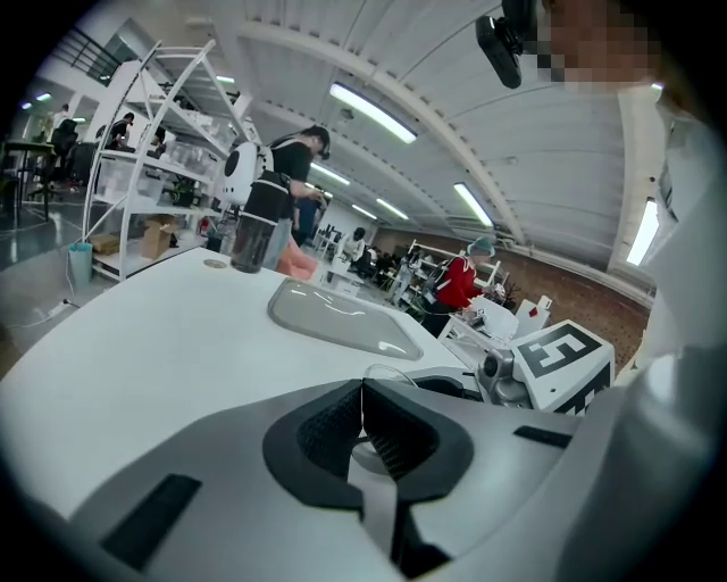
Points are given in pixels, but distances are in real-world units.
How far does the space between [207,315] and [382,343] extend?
334mm

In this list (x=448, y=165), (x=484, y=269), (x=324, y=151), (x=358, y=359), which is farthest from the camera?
(x=484, y=269)

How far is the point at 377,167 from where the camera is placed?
128.10 inches

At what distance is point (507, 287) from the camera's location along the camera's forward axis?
305.9cm

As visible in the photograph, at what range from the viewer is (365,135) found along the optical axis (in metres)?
2.553

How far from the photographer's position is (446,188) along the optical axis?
10.051 feet

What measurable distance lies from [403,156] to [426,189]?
1108 mm

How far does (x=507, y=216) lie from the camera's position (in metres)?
2.432

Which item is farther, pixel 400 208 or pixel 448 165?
pixel 400 208

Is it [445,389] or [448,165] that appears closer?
[445,389]

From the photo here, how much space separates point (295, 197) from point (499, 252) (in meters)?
4.328

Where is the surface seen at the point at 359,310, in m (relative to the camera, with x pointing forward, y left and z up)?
(0.504, 0.014, -0.063)

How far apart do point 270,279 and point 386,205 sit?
5.056 metres

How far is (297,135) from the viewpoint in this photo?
0.984 m

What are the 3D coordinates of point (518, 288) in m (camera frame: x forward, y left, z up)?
(2.861, -3.215, 0.031)

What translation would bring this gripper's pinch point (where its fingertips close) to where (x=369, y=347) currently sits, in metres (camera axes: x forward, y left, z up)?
(0.208, -0.002, -0.057)

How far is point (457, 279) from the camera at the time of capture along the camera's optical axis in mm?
1373

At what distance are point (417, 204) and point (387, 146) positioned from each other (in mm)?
2164

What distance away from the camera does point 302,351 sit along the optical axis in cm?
23.7

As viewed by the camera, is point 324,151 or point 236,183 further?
point 324,151

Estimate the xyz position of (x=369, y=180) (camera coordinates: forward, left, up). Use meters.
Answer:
(4.389, -0.154, 3.121)

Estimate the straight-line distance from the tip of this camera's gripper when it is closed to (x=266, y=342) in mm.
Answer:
184

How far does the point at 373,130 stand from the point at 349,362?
351.6 centimetres

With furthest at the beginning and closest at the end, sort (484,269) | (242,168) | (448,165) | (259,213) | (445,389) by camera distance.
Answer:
(484,269), (448,165), (242,168), (259,213), (445,389)

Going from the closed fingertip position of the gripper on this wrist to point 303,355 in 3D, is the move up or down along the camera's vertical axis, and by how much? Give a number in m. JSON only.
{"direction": "down", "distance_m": 0.042}

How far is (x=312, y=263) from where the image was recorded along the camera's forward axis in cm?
189.1

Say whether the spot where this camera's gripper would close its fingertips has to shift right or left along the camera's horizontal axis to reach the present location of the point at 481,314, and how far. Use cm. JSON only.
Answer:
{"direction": "right", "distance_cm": 94.3}
